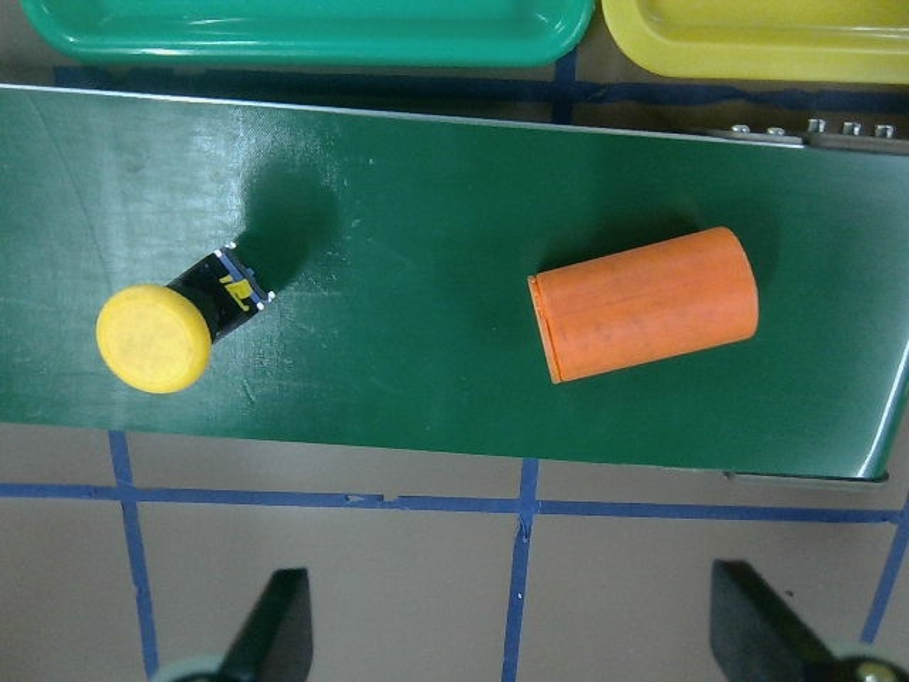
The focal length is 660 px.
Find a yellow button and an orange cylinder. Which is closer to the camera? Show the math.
Yellow button: at (152, 333), depth: about 22.7 cm
Orange cylinder: at (673, 297), depth: about 25.9 cm
Depths: 22.7 < 25.9
Answer: yellow button
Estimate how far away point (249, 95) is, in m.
0.324
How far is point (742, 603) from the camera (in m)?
0.129
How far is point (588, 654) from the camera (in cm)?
44.9
